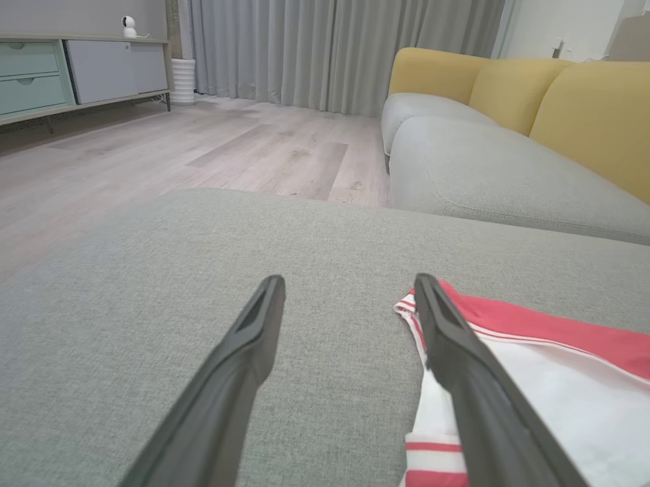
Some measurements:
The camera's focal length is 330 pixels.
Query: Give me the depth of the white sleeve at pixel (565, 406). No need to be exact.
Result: 17 cm.
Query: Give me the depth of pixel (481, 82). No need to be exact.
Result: 228 cm.
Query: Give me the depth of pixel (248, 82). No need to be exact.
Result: 363 cm.
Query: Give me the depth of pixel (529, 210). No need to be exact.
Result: 60 cm.
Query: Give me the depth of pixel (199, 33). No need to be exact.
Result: 348 cm.
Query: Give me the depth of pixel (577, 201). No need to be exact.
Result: 63 cm.
